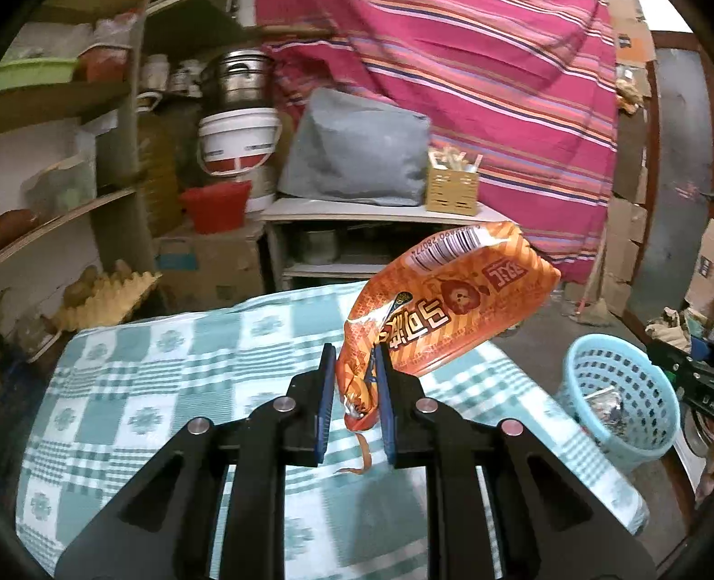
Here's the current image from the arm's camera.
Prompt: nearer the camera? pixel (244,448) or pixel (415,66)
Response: Pixel (244,448), by the look of it.

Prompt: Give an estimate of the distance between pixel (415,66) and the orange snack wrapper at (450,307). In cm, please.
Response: It's about 110.8 centimetres.

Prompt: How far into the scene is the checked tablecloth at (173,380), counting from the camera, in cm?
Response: 29.9 centimetres from the camera.

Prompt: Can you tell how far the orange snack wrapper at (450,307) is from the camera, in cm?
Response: It's about 12.3 centimetres away.

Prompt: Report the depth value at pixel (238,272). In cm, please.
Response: Looks like 69.0 centimetres.

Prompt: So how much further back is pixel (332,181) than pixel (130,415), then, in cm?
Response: Pixel (332,181) is farther by 61.8 centimetres.

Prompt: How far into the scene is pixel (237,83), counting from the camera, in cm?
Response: 67.4 centimetres.

